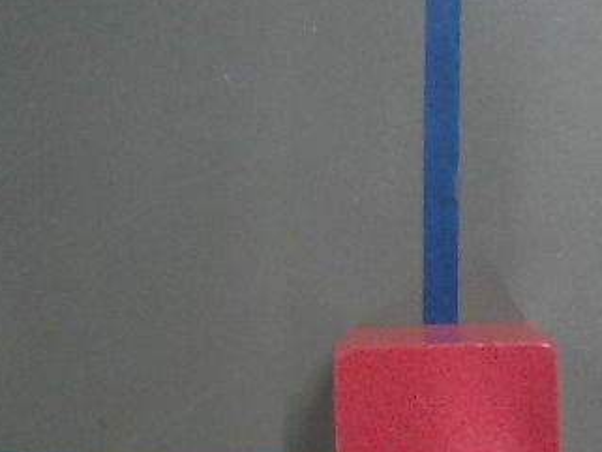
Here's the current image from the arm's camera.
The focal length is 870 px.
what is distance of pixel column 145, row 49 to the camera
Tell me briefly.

The depth is 25.7 centimetres.

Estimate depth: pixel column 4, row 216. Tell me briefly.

Approximately 26.3 centimetres.

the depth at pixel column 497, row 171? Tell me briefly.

I'd estimate 24.2 centimetres.

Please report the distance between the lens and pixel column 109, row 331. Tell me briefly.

It's roughly 25.9 centimetres from the lens.

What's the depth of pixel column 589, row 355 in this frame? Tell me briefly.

It's about 23.8 centimetres away.

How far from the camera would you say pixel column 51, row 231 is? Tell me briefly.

Pixel column 51, row 231 sits about 26.1 centimetres away.

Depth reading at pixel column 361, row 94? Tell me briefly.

Its depth is about 24.8 centimetres.

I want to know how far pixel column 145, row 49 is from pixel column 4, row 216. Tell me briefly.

I'd say 6.4 centimetres.

